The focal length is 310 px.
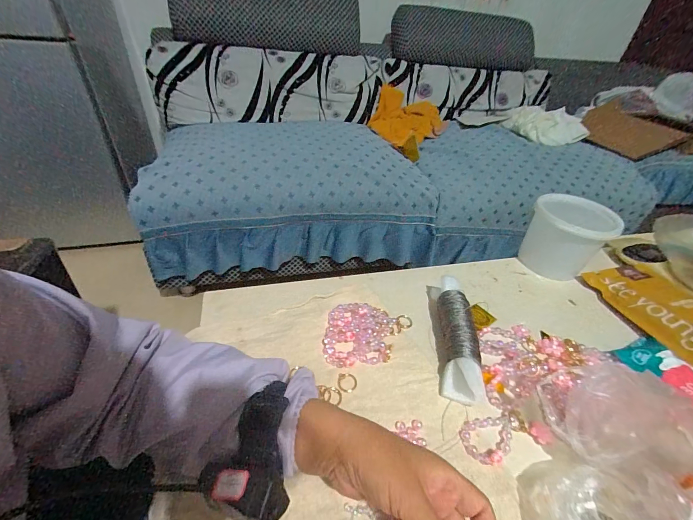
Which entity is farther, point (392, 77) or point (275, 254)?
point (392, 77)

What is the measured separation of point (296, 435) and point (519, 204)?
1.105 meters

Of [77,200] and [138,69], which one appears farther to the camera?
[138,69]

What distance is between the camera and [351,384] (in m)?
0.373

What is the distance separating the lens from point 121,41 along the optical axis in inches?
53.03

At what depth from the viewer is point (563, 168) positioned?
45.94 inches

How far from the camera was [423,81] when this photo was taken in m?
1.461

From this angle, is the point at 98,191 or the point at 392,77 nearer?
the point at 98,191

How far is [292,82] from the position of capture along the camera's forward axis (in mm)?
1297

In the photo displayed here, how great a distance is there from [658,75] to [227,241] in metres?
2.414

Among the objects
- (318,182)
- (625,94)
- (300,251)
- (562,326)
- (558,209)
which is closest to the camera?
(562,326)

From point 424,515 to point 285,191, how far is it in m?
0.844

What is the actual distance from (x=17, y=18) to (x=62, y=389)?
1177 millimetres

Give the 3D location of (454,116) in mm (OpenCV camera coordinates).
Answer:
(528, -703, 1529)

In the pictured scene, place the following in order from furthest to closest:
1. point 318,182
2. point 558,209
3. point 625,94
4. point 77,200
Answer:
point 625,94
point 77,200
point 318,182
point 558,209

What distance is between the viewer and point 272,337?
0.406 meters

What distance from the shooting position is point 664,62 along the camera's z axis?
168.1cm

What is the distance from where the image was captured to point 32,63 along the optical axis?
0.974m

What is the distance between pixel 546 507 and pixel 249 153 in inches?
40.64

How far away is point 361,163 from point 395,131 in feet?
1.413

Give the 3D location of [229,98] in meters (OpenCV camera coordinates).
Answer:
(-0.458, -0.634, 1.226)

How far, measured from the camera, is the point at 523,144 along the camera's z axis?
1232 millimetres

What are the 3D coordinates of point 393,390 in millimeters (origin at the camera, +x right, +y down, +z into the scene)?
(55, 154, 369)
